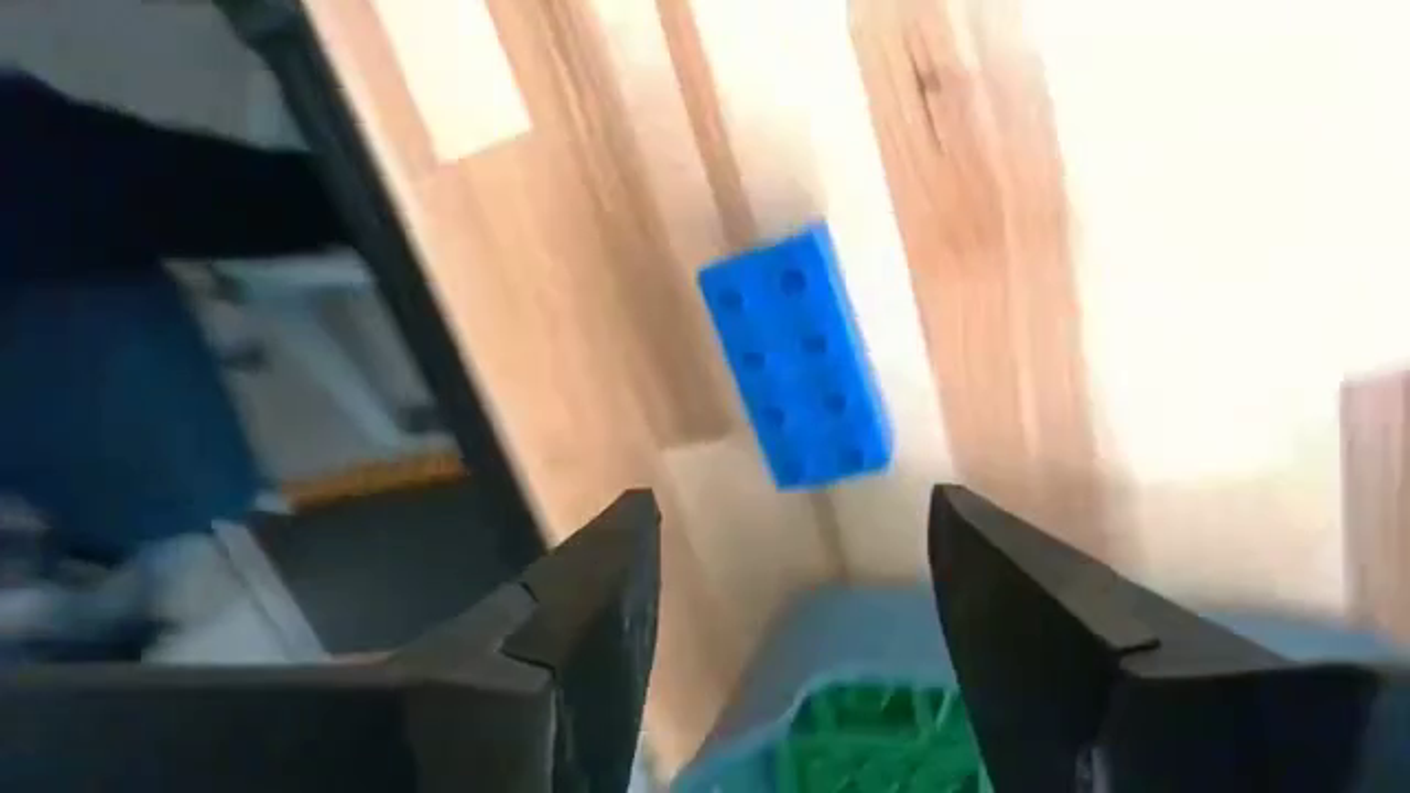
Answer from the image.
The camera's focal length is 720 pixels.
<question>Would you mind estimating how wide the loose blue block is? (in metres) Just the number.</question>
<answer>0.035</answer>
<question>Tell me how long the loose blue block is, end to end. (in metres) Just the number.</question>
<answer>0.066</answer>
